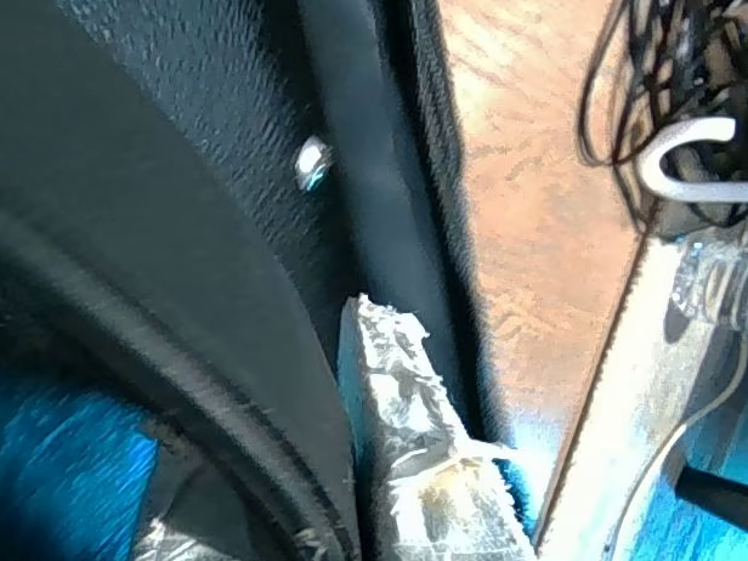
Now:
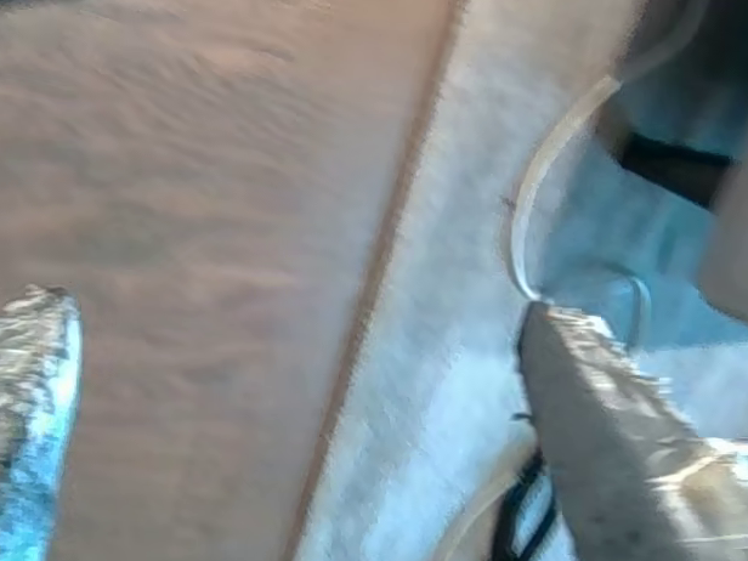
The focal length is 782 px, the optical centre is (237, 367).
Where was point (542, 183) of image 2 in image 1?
[630, 525]
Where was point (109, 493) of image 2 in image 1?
out of view
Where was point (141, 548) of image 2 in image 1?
out of view
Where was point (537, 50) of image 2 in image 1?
[638, 412]
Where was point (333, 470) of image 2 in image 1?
out of view
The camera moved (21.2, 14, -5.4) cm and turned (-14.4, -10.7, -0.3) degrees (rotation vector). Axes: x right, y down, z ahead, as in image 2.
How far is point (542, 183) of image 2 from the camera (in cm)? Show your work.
Same point in image 1: (630, 525)
Lens distortion: small
With the camera's turn undone = (630, 525) rotated by (14.4, 10.7, 0.3) degrees = (823, 335)
Disparity in x = 823 - 542 = 281 px
Pixels from centre = 823 - 237 = 586 px
Depth = (focal length * move right - pixels from centre * move ahead) / disparity = (782 * 21.2 - 586 * (-5.4)) / 281 = (16578.4 - (-3164.4)) / 281 = 19742.8 / 281 = 70.3 cm
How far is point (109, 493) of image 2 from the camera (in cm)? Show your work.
Same point in image 1: out of view, so can't triangulate
Depth by eye ≈ 59.1 cm
